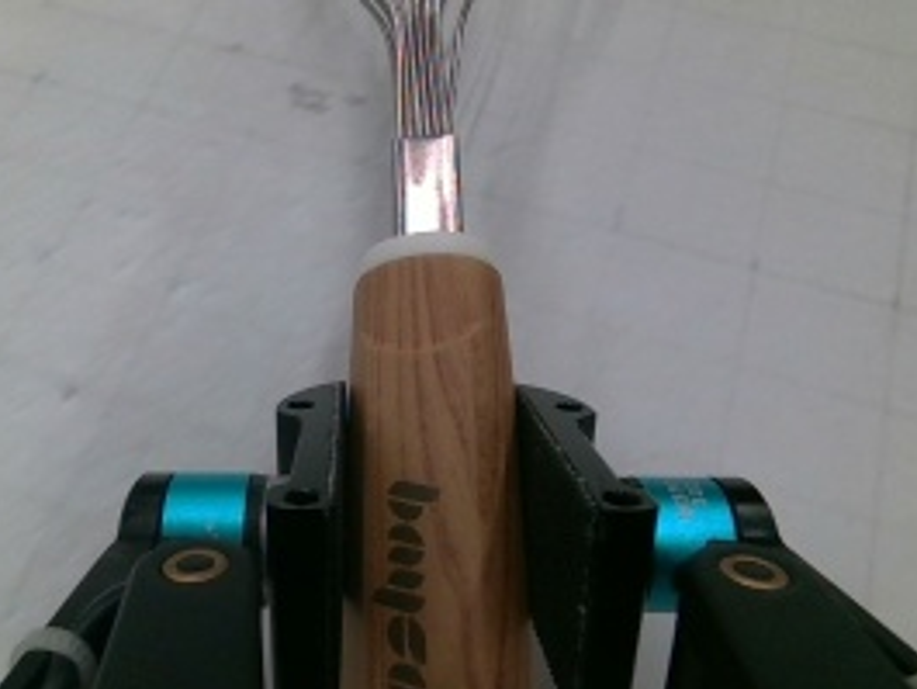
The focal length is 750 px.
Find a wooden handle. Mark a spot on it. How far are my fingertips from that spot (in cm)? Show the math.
Where the fingertips would meet: pixel (420, 465), depth ≈ 11.4 cm
Wooden handle: pixel (434, 673), depth ≈ 7.4 cm
Ahead = object depth - fingertip depth = 7.4 - 11.4 = -4.0 cm
Right of the fingertips ≈ -0.2 cm
Down from the fingertips ≈ 1.8 cm
Straight-line distance = sqrt(ahead^2 + right^2 + down^2) = sqrt((-4.0)^2 + (-0.2)^2 + 1.8^2) = 4.4 cm
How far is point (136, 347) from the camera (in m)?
0.130
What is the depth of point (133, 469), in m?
0.122
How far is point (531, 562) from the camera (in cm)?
8.3
